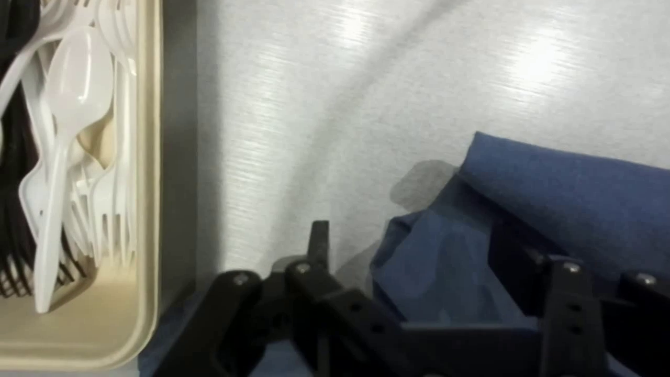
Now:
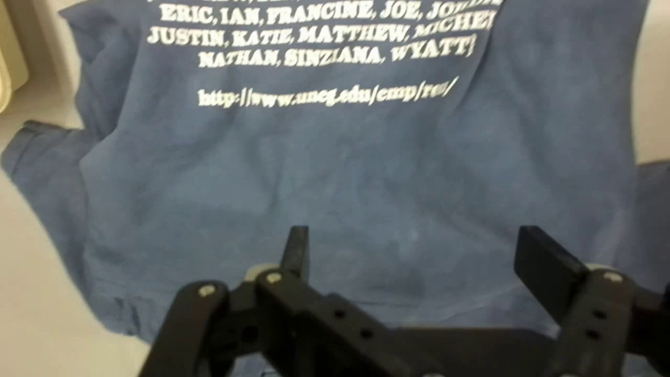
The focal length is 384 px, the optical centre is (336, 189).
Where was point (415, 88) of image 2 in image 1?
out of view
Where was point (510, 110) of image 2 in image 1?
out of view
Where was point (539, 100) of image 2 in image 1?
out of view
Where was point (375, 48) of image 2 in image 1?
out of view
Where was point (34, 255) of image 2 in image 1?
out of view
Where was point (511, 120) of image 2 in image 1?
out of view
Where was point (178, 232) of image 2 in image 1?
out of view
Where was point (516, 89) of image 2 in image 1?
out of view
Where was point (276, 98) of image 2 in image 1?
out of view
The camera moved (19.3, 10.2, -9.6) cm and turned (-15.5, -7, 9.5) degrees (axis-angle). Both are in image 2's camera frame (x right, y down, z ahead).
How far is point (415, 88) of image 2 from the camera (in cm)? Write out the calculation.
In image 1: out of view, so can't triangulate
Estimated depth ≈ 28.7 cm
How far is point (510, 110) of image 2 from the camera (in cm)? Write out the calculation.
In image 1: out of view, so can't triangulate
Estimated depth ≈ 28.3 cm
